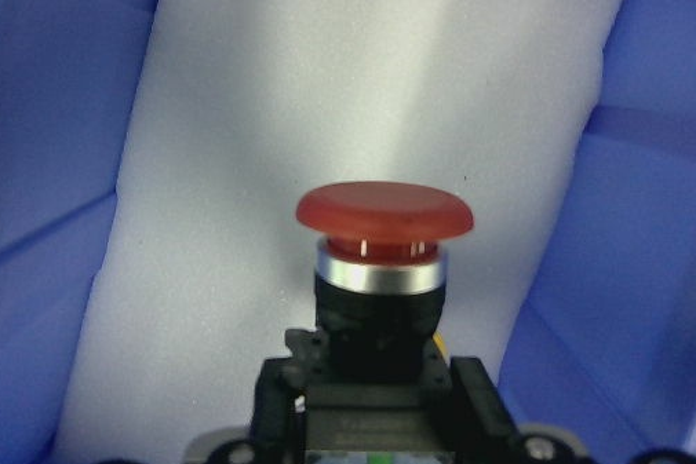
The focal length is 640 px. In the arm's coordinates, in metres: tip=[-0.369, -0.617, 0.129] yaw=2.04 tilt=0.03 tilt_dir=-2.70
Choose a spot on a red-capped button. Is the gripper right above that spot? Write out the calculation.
Red-capped button: at (374, 220)
Spot straight below the gripper: (371, 395)
Gap right in the picture ≈ 0.001 m
Gap up in the picture ≈ 0.046 m
Picture right, in the arm's axes = (cos(yaw), sin(yaw)) = (cos(2.04), sin(2.04)) = (-0.452, 0.892)
Picture up, in the arm's axes = (-sin(yaw), cos(yaw)) = (-0.892, -0.452)
Move = gap right · picture right + gap up · picture up = 0.001 · (-0.452, 0.892) + 0.046 · (-0.892, -0.452) = (-0.041, -0.020) m
Goal = tip + move = (-0.369, -0.617) + (-0.041, -0.020) = (-0.410, -0.637) m
Length of the move = √((-0.041)² + (-0.020)²) = 0.046 m
Lined up (within 0.02 m)? 0.046 ≥ 0.02, so no
